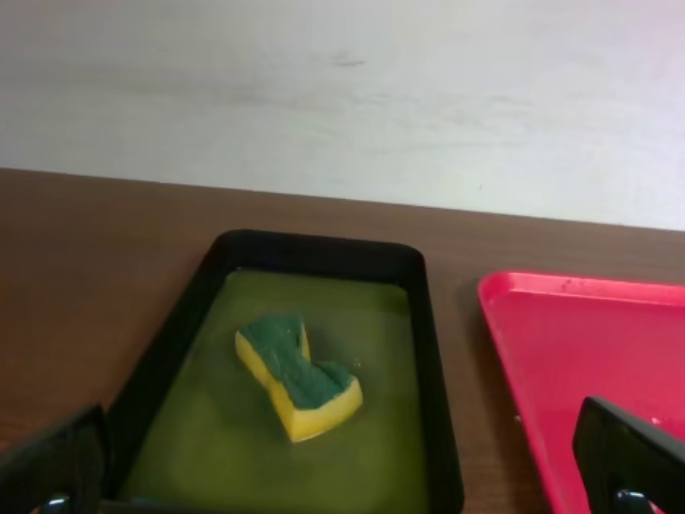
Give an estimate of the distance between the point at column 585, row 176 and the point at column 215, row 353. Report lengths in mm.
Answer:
501
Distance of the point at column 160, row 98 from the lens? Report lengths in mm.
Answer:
571
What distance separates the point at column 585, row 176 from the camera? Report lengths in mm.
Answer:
593
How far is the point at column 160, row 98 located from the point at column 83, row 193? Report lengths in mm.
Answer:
151
